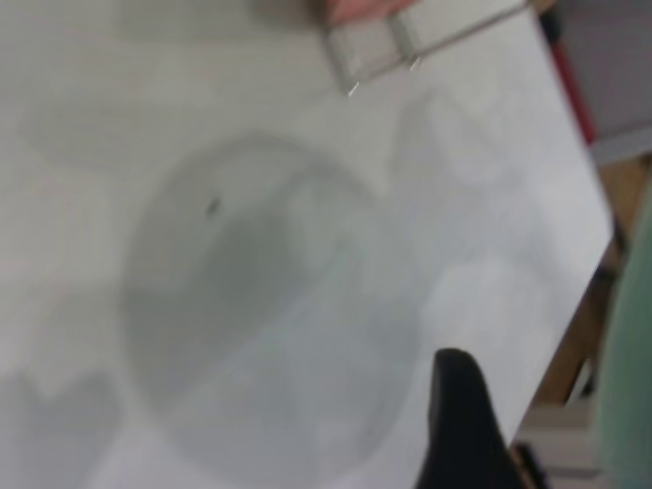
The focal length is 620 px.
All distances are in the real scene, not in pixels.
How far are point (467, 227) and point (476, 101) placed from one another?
11.7 cm

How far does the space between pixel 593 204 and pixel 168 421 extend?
1.862ft

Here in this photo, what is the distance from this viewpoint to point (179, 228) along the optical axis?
285 millimetres

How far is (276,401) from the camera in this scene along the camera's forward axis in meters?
0.31

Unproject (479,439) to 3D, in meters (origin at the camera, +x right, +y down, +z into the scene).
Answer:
(0.021, 0.028, 0.092)

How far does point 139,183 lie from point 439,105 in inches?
10.85

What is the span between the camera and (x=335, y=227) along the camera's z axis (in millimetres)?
366

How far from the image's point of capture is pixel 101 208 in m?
0.26

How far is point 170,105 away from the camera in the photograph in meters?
0.29

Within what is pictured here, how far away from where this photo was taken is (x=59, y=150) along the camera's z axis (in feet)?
0.81

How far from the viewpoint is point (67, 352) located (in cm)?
23.8

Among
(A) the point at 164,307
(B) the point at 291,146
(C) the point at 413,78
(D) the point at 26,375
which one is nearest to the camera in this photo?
(D) the point at 26,375

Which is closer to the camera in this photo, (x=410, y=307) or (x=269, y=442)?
(x=269, y=442)

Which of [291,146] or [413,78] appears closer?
[291,146]

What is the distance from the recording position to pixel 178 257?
11.11 inches

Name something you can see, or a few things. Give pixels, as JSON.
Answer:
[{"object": "plate", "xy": [633, 366]}]

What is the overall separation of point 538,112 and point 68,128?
486 mm

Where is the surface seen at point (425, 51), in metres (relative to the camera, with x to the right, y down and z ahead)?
(0.068, -0.149, 0.465)
